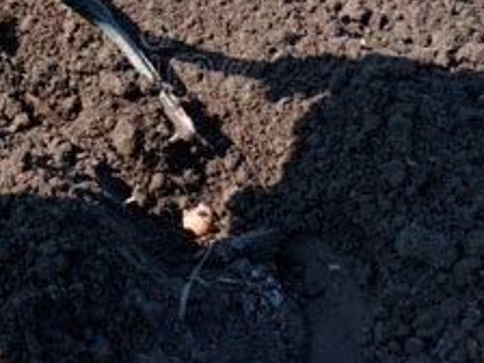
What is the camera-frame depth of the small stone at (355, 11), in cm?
317.2
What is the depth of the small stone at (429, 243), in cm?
266.4
